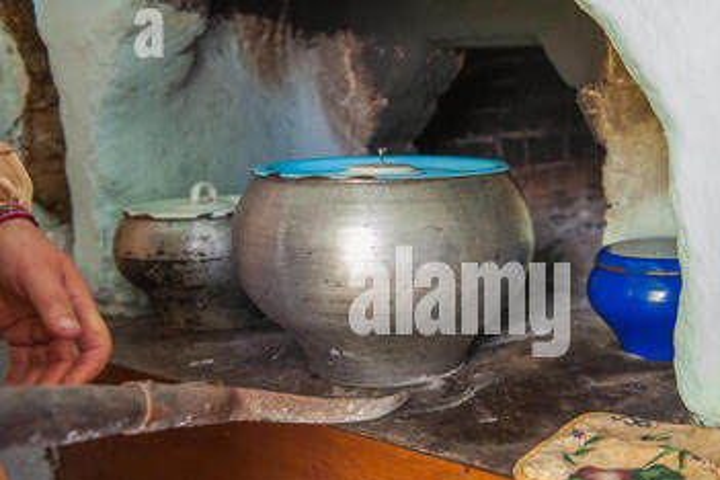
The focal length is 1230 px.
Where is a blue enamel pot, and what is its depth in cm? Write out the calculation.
Position in the image: (638, 294)
Opposite edges: (630, 241), (649, 357)
Apparent size = sqrt((649 - 630)**2 + (357 - 241)**2) = 118 px
True size ~ 13.3 cm
Distance = focal length * true size / apparent size = 1230 * 13.3 / 118 = 138.6 cm
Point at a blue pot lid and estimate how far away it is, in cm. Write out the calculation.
Position in the image: (384, 167)
Opposite edges: (253, 171), (507, 165)
Apparent size = sqrt((507 - 253)**2 + (171 - 165)**2) = 254 px
True size ~ 28.5 cm
Distance = focal length * true size / apparent size = 1230 * 28.5 / 254 = 138.0 cm
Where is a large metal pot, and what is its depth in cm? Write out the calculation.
Position in the image: (364, 241)
Opposite edges: (241, 282), (528, 214)
Apparent size = sqrt((528 - 241)**2 + (282 - 214)**2) = 295 px
True size ~ 30.8 cm
Distance = focal length * true size / apparent size = 1230 * 30.8 / 295 = 128.4 cm
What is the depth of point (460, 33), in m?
1.66
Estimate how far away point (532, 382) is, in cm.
135.2
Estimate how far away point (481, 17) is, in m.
1.63
